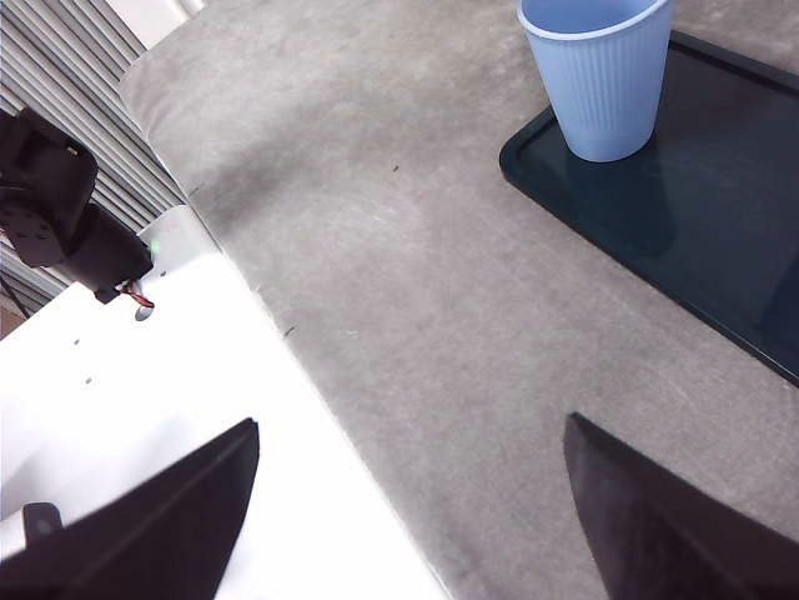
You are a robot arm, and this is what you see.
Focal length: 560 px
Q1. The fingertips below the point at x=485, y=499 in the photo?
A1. no

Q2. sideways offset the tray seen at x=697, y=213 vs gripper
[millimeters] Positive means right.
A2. 167

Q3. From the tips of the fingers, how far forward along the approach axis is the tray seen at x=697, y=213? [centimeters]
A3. 22.1

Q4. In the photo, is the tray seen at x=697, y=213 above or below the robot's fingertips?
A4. above

